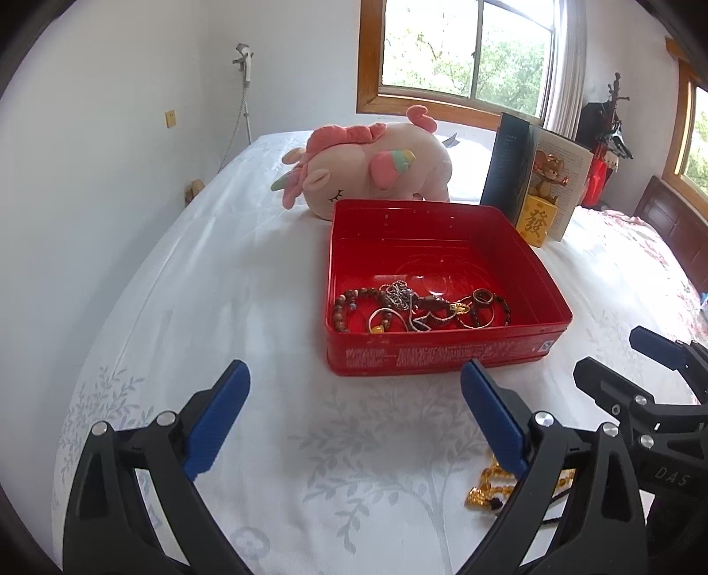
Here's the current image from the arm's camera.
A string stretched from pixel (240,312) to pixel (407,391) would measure 20.8 cm.
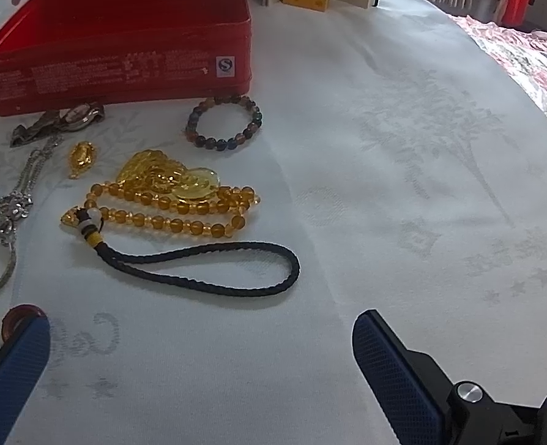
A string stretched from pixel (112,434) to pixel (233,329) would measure 8.0 cm.
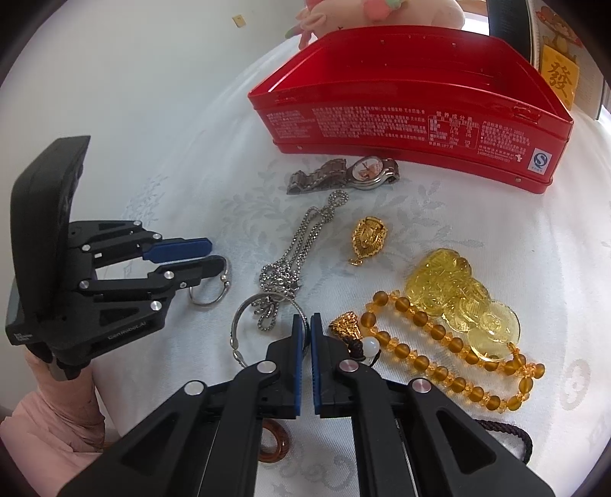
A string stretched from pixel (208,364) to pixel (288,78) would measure 26.8 cm.
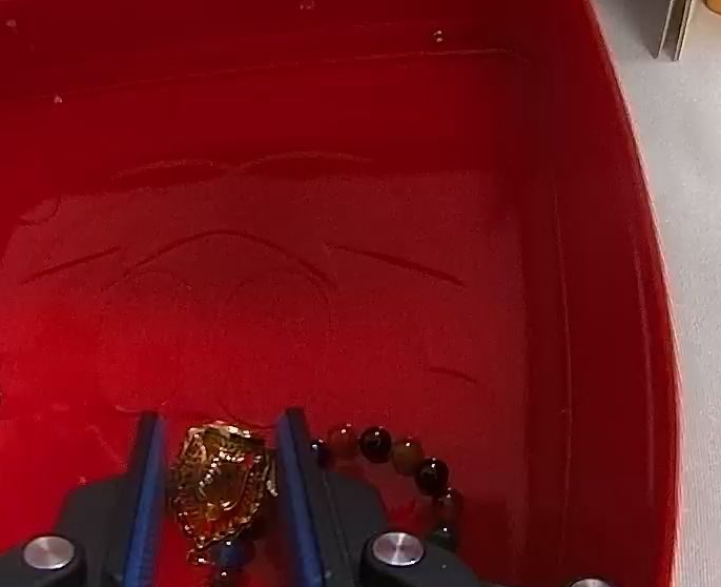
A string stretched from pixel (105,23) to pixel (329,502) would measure 17.2 cm.
